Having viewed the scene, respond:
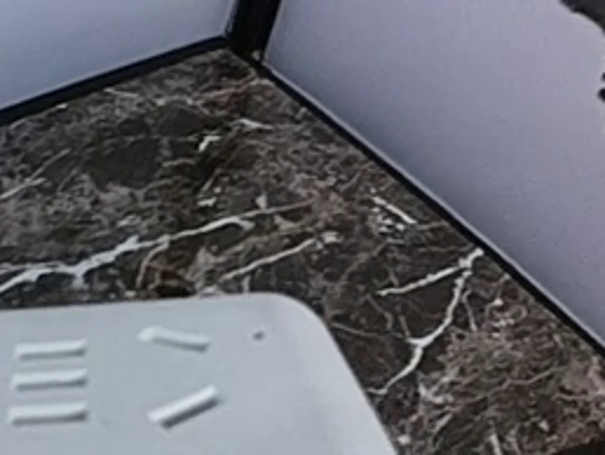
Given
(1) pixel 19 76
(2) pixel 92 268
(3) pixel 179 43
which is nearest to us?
(2) pixel 92 268

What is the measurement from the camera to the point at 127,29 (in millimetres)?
666

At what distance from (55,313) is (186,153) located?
518 mm

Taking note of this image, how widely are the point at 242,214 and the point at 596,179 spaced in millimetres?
288

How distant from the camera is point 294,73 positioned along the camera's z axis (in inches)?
31.62

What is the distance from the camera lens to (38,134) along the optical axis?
0.569 meters

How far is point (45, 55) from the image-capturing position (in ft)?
1.982

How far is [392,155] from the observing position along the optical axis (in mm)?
762

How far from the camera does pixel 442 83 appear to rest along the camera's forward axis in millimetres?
693

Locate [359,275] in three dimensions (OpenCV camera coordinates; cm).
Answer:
(4.1, 3.4, 56.9)

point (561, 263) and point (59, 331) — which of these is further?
point (561, 263)

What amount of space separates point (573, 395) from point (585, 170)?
18.5 cm

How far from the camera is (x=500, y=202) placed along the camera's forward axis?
0.698 metres

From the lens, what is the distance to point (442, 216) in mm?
650

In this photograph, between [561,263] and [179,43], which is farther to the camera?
[179,43]

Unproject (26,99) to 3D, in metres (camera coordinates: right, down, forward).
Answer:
(-0.220, -0.105, 0.619)

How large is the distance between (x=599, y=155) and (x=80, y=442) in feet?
2.003

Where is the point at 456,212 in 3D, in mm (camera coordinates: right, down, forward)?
(142, -14, 738)

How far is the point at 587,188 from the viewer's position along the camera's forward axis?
63.6 centimetres

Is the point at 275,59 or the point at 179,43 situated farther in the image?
the point at 275,59

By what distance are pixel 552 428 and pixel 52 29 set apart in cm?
47.0

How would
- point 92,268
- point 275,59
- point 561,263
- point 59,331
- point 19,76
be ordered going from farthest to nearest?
point 275,59 > point 561,263 > point 19,76 > point 92,268 > point 59,331

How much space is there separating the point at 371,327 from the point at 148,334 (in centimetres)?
45.2
